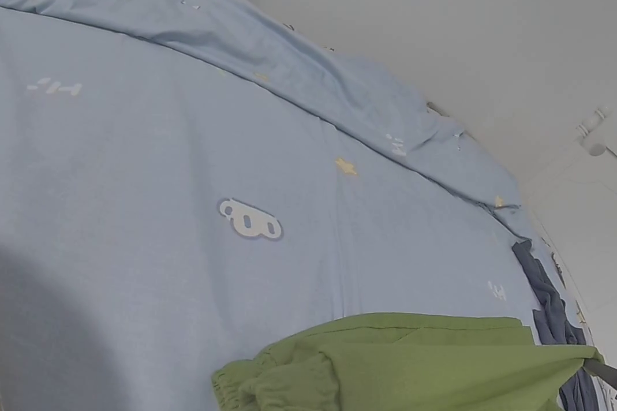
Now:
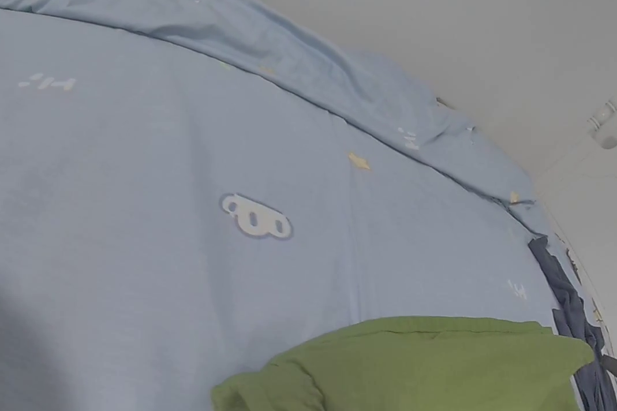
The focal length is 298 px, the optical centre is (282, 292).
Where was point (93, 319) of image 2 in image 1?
[108, 309]
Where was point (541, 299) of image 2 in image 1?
[521, 300]
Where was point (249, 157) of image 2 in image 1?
[244, 163]
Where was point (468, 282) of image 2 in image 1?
[448, 282]
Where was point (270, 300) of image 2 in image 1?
[262, 295]
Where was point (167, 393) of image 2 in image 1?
[173, 375]
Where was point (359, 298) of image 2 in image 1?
[343, 295]
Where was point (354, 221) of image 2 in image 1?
[340, 225]
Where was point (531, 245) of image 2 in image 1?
[515, 248]
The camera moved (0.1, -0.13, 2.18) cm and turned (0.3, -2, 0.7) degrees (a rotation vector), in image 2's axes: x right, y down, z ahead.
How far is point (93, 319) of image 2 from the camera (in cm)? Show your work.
Same point in image 1: (108, 309)
Lens distortion: too large to triangulate
Estimated depth ~ 12.0 cm
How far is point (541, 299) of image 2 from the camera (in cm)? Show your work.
Same point in image 1: (521, 300)
Lens distortion: too large to triangulate
Estimated depth ~ 42.7 cm
